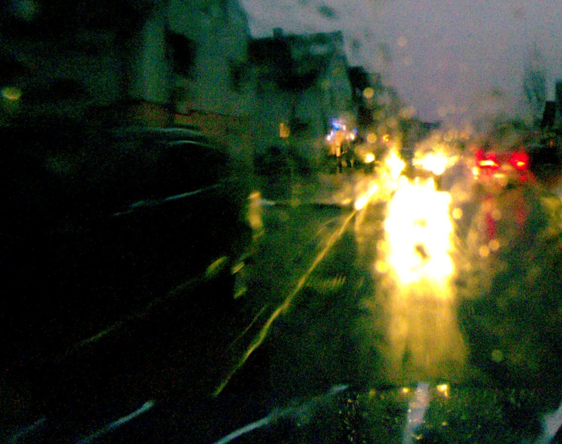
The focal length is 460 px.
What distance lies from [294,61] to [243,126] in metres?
16.1

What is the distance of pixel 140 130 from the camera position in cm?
1337

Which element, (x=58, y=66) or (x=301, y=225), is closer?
(x=301, y=225)

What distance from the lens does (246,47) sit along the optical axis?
19.1 m

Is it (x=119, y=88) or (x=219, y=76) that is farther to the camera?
(x=219, y=76)

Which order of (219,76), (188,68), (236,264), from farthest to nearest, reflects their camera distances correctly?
(219,76), (188,68), (236,264)

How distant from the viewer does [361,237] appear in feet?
29.2

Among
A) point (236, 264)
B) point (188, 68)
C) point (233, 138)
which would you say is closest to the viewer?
point (236, 264)

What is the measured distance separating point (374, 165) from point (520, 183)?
59.8 ft

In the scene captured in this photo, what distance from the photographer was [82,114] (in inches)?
540

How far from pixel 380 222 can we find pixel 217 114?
8845mm

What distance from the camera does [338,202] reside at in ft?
44.9

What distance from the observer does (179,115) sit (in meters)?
13.7

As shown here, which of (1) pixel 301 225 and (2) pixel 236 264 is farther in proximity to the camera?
(1) pixel 301 225

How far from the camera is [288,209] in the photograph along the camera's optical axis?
12582 millimetres

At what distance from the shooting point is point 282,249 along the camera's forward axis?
825 cm

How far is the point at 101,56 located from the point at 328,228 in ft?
25.7

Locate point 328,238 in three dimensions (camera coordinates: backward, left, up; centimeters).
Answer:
(-908, -95, -32)

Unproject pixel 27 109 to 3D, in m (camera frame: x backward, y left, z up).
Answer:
(-14.20, 6.24, 3.05)

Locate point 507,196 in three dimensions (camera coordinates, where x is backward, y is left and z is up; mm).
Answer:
(-13560, -7216, 668)

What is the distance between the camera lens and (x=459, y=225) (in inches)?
359

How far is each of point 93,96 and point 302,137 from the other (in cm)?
2040

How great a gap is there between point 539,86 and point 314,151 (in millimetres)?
16311
